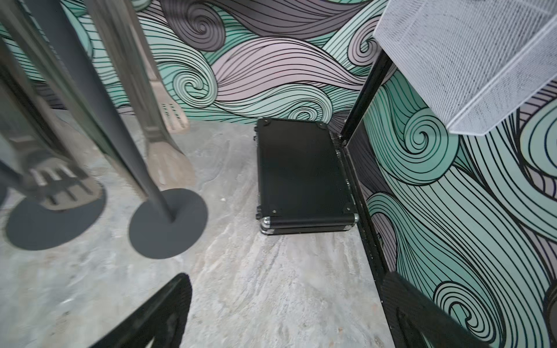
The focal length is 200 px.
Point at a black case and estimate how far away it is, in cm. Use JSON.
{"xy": [306, 202], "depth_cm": 42.7}
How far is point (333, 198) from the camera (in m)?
0.448
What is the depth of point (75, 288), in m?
0.311
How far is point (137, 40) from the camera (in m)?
0.159
